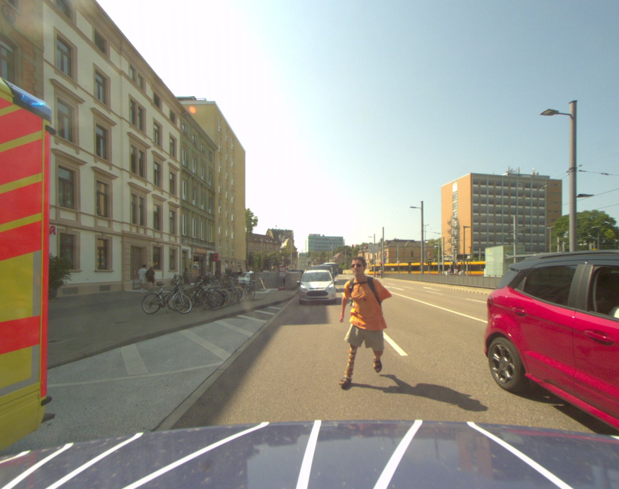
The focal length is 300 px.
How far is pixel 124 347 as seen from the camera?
5.66 m

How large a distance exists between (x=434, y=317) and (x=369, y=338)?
6.69m

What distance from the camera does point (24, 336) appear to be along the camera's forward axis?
1950 mm

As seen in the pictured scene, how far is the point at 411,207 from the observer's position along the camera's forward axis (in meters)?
33.5

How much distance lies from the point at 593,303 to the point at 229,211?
146 ft

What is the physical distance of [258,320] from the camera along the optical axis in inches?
388

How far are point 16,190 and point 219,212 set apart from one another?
39251mm

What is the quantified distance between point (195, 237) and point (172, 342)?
2815 cm

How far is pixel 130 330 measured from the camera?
7.60 meters

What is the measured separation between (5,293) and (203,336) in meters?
5.80

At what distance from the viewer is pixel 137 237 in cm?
2157

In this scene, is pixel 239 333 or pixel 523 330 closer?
pixel 523 330

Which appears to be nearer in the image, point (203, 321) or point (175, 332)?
point (175, 332)

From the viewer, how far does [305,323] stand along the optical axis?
9.06m

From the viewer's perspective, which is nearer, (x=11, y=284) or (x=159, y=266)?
(x=11, y=284)

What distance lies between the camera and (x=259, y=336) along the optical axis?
24.5 ft

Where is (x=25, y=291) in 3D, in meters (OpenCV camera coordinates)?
(-1.90, 0.32, 2.02)

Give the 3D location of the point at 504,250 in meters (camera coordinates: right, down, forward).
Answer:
(23.65, 0.82, 35.60)

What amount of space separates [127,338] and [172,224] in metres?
23.6

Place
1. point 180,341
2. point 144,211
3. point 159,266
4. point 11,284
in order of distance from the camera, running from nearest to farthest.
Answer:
point 11,284 < point 180,341 < point 144,211 < point 159,266

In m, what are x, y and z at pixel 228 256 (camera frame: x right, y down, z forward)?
(-11.67, 1.84, 43.00)

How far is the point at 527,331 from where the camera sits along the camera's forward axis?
9.46 feet

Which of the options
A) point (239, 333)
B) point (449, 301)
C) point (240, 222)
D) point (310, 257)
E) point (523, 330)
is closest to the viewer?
point (523, 330)
